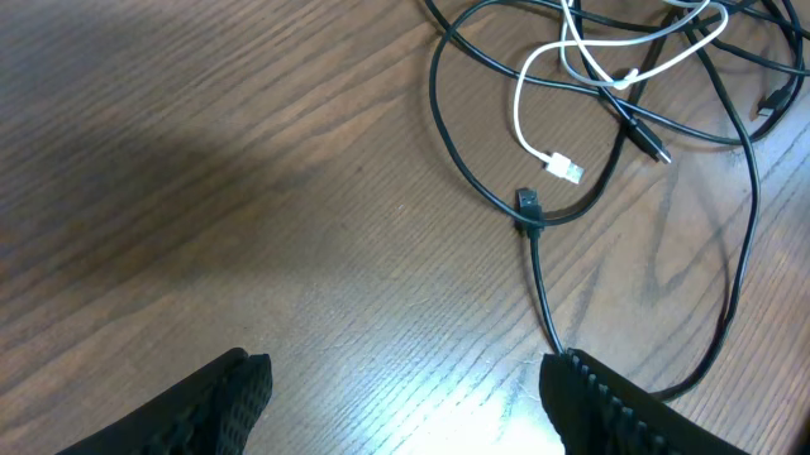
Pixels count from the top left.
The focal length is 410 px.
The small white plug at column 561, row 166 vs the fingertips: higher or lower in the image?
Higher
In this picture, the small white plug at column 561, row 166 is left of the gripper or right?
Right
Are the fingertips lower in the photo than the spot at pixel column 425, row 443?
No
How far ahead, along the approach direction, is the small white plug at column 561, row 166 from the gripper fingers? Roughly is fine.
Approx. 0.22 meters
